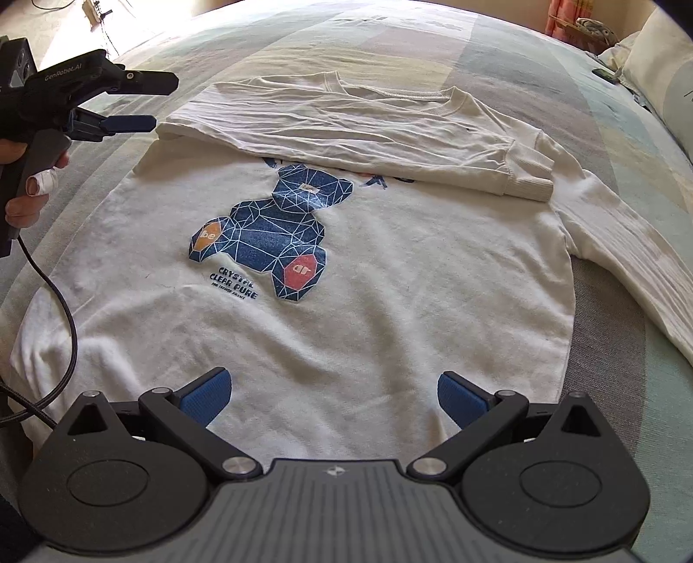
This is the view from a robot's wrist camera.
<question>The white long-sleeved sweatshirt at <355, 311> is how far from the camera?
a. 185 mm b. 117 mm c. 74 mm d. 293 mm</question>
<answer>a</answer>
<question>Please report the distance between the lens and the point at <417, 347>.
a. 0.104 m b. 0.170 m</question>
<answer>b</answer>
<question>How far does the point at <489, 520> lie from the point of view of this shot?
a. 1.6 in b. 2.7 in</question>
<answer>a</answer>
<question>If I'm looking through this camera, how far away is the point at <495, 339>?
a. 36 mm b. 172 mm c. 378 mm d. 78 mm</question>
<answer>b</answer>
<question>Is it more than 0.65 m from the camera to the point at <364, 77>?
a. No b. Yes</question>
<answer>a</answer>
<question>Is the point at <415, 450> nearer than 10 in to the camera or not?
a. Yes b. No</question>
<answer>a</answer>
